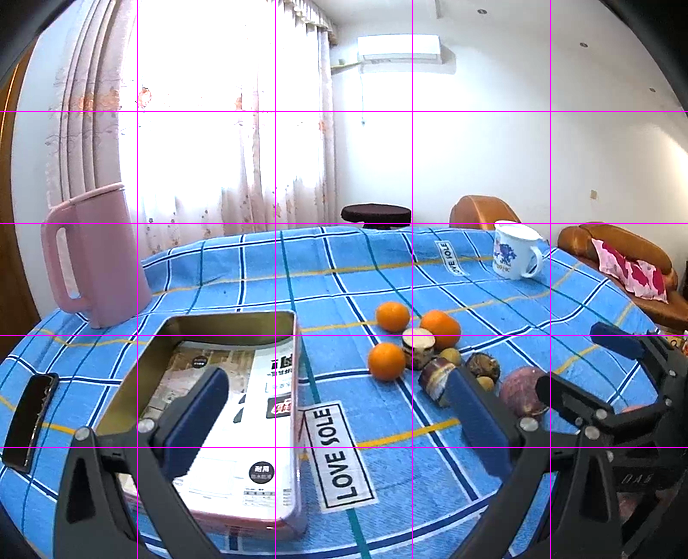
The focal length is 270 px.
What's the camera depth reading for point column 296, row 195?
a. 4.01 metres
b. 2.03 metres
b.
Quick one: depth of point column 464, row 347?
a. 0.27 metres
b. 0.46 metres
a.
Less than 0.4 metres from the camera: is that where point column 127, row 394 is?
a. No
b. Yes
b.
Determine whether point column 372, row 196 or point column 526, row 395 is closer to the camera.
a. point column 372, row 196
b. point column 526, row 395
b.
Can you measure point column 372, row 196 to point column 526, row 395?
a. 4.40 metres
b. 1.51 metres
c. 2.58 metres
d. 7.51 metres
c.
